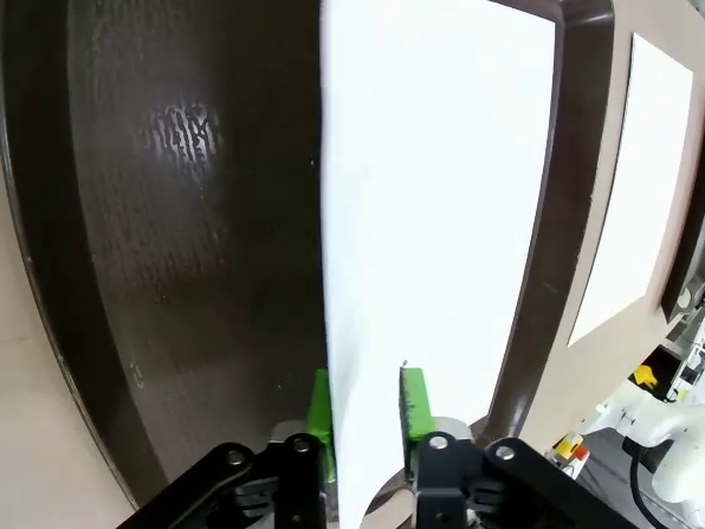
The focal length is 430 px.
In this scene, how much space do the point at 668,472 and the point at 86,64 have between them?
3.542 feet

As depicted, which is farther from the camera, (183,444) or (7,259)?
(183,444)

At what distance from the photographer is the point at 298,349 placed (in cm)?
19.6

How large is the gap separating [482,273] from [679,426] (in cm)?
86.3

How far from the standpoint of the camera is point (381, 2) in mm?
145

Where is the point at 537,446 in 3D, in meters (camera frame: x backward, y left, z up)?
(-0.476, -0.235, -0.234)

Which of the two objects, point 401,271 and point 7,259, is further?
point 401,271

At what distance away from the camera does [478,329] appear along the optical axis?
270 millimetres

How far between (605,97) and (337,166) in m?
0.176

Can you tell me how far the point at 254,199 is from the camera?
0.156 metres

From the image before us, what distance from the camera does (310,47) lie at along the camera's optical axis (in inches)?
5.58

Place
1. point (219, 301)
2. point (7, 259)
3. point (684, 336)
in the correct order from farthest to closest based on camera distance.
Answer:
point (684, 336)
point (219, 301)
point (7, 259)

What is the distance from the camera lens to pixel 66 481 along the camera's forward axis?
6.26 inches

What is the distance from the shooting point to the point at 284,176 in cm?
15.9

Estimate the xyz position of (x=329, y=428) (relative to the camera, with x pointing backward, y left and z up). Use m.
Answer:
(-0.114, 0.007, -0.046)

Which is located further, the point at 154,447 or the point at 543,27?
the point at 543,27

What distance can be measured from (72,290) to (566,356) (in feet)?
1.400

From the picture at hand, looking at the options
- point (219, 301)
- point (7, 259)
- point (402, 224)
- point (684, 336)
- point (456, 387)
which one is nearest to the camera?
point (7, 259)

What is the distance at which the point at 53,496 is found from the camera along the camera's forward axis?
156 millimetres

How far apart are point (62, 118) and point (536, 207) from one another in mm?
253

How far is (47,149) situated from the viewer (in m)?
0.106

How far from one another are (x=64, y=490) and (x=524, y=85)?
0.323 m

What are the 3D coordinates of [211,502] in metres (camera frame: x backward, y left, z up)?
(-0.084, 0.032, -0.054)
